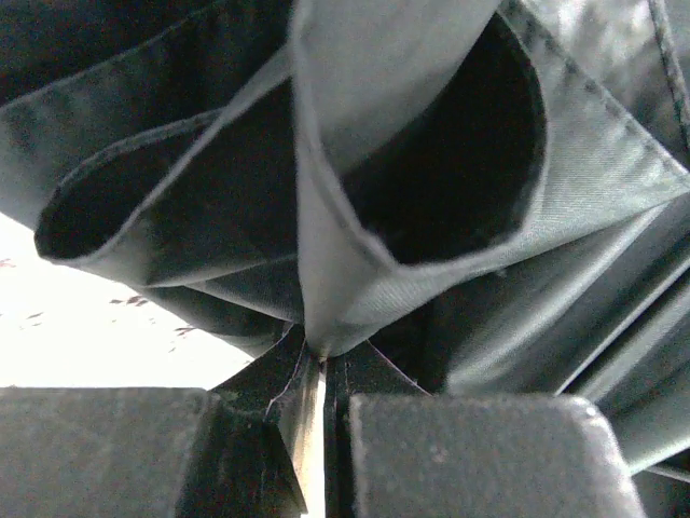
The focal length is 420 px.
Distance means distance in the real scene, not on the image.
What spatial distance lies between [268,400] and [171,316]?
0.059 meters

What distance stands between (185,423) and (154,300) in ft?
0.271

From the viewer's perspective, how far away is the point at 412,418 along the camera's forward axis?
0.108 feet

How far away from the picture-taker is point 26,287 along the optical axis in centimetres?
8.8

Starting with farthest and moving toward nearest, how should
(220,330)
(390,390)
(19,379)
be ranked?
(220,330) → (19,379) → (390,390)

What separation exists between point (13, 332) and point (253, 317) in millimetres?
57

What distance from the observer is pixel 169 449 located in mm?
31

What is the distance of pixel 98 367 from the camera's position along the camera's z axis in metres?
0.111

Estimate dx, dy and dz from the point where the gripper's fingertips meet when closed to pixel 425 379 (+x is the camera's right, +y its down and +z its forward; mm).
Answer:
(34, 23, 3)

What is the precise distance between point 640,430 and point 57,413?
0.582 ft

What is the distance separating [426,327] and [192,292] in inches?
3.15

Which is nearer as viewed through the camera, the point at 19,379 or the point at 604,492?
the point at 604,492

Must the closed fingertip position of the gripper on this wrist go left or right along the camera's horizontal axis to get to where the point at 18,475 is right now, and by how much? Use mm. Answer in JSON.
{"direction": "left", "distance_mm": 17}

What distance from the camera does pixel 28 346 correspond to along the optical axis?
0.313 feet

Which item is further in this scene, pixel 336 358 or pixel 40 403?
pixel 336 358

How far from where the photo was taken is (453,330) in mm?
145

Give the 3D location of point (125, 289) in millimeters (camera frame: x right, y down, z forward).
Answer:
(-54, 6, 102)

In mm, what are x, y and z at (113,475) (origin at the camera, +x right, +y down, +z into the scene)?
(-17, 15, 30)

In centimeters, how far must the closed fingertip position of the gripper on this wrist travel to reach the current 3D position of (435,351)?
3.9

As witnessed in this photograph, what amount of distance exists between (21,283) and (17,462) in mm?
72

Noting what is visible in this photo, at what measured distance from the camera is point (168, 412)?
3.3 centimetres

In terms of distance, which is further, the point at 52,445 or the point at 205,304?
the point at 205,304

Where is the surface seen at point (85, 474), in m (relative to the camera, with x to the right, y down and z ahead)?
(-0.019, 0.015, 0.030)

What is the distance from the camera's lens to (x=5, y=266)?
0.273 feet

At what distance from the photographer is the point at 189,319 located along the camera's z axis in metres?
0.114

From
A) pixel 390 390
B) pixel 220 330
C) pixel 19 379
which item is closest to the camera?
pixel 390 390
